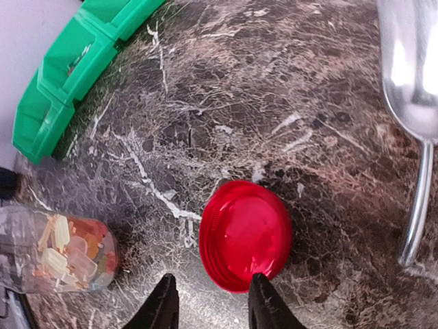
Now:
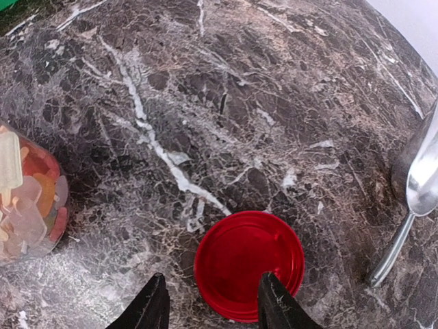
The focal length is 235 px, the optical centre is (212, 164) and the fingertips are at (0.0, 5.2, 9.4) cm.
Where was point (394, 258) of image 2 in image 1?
[421, 219]
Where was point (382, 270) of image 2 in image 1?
[409, 240]
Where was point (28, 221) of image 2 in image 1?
[81, 262]
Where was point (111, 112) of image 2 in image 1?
[129, 180]
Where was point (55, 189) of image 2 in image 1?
[101, 241]
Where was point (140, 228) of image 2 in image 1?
[158, 253]
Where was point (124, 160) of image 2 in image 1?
[141, 209]
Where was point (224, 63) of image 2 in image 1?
[185, 104]
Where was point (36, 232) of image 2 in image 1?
[89, 267]
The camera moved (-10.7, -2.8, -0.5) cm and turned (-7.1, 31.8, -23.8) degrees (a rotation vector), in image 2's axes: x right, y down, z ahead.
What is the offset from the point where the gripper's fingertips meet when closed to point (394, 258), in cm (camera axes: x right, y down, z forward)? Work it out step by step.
Match in image 1: (421, 219)
Lens distortion: too large to triangulate
Depth ~ 12.8 cm
Right of the camera ~ 13.5 cm
Down from the camera ~ 6.9 cm
Offset = (right, down, depth) - fingertips = (13.5, 6.9, 12.8) - (0.0, 5.2, 9.4) = (13.5, 1.7, 3.4) cm
Between the fingers? no
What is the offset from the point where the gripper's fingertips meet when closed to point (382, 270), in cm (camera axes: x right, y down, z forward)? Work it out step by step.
Match in image 1: (409, 240)
Lens distortion: too large to triangulate
Depth ~ 13.0 cm
Right of the camera ~ 12.5 cm
Down from the camera ~ 7.8 cm
Offset = (right, down, depth) - fingertips = (12.5, 7.8, 13.0) - (0.0, 5.2, 9.4) = (12.5, 2.6, 3.6) cm
Between the fingers? no
